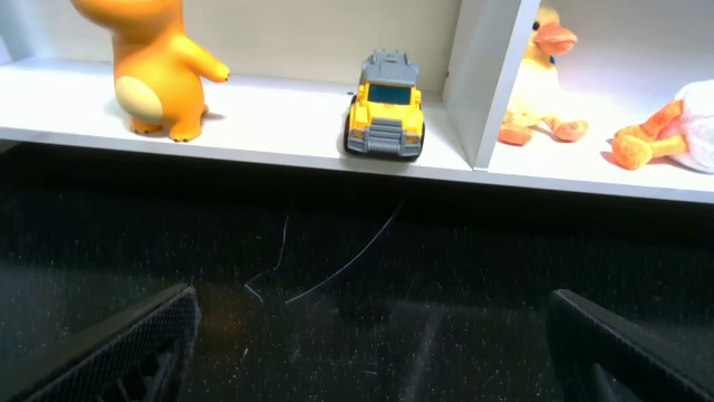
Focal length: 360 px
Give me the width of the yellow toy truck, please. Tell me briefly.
Maybe 5.6cm.

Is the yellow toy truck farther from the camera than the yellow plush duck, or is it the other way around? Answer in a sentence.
The yellow plush duck is more distant.

